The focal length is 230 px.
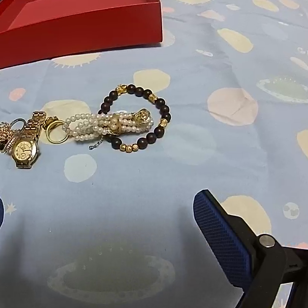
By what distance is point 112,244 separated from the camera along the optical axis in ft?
0.448

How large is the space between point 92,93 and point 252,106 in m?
0.149

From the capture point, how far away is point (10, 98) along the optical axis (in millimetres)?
201

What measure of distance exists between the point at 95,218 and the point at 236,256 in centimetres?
9.5

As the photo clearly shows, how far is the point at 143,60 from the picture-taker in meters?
0.230

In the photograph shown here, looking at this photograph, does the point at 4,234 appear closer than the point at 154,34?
Yes

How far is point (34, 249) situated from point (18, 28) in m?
0.217

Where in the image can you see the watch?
[25, 149]

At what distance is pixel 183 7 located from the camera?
0.989 ft

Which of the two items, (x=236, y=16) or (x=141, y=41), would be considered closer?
(x=141, y=41)

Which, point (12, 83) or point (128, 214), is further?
point (12, 83)

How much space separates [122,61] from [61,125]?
97 millimetres

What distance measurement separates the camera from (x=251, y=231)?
86mm

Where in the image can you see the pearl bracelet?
[96, 123]

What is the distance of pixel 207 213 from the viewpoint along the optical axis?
0.108 m

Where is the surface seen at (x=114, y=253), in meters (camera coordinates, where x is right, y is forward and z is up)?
(-0.021, 0.133, -0.061)

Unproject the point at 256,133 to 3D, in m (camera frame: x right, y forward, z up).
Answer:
(0.087, 0.183, 0.015)

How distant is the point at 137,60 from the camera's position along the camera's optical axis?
9.10 inches

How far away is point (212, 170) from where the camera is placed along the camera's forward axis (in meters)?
0.166
